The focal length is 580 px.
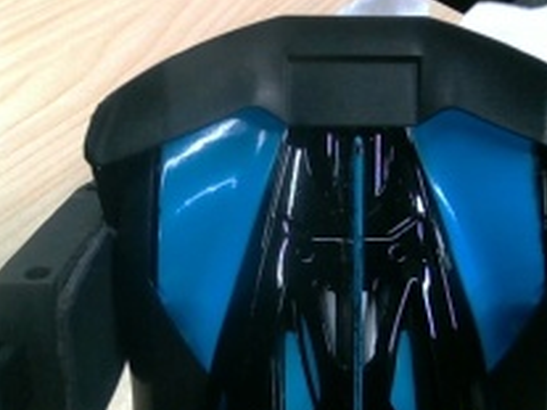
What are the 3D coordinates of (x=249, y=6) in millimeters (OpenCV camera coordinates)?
(-16, -132, 375)

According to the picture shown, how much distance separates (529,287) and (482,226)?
10mm

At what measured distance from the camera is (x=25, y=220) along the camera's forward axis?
0.767 ft

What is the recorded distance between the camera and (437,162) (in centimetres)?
7.0

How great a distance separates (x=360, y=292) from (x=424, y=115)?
0.077 ft

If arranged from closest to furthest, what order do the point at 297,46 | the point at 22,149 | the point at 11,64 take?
the point at 297,46
the point at 22,149
the point at 11,64

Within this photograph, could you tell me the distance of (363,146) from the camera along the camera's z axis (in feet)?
0.23

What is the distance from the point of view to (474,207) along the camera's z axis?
0.07 m

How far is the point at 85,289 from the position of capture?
72 millimetres

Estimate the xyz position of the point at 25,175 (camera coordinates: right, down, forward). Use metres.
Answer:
(-0.107, -0.013, 0.248)

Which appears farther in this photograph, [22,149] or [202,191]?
[22,149]

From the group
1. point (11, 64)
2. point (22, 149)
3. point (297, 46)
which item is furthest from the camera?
point (11, 64)

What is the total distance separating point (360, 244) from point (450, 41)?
27mm

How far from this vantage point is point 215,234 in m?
0.07

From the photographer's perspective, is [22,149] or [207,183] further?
[22,149]

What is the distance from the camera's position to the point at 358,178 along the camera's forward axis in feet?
0.23

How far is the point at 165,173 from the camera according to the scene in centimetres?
7.3

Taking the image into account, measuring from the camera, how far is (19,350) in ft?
0.22

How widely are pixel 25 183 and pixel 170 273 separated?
0.19 meters

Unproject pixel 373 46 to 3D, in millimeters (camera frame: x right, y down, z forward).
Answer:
(12, -19, 66)

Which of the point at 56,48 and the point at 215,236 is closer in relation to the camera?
the point at 215,236

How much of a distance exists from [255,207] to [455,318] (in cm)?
2.9

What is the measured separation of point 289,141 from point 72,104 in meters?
0.24
